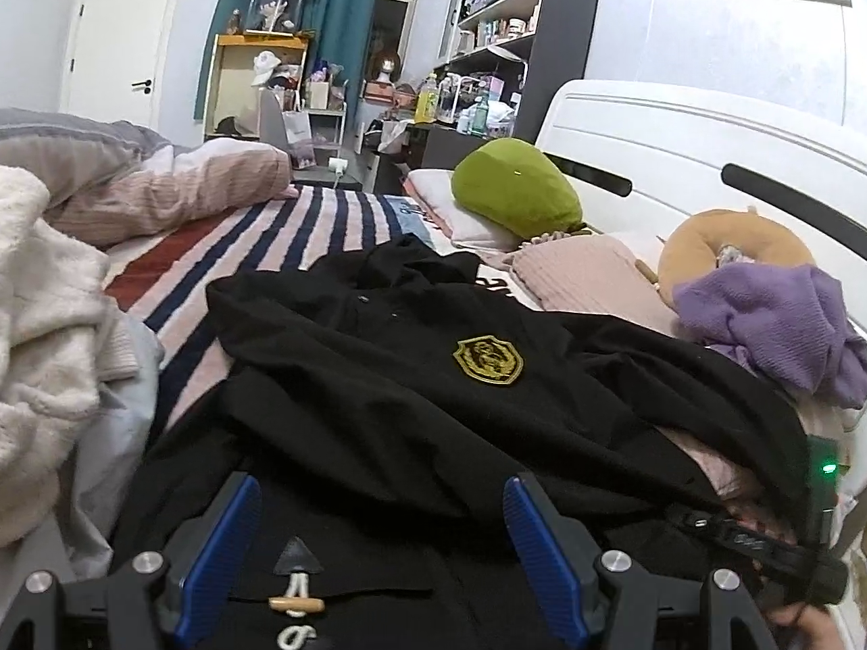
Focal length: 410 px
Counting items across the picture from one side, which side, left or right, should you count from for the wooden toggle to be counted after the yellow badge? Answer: Right.
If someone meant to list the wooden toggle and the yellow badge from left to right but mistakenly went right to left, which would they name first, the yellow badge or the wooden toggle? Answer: The yellow badge.
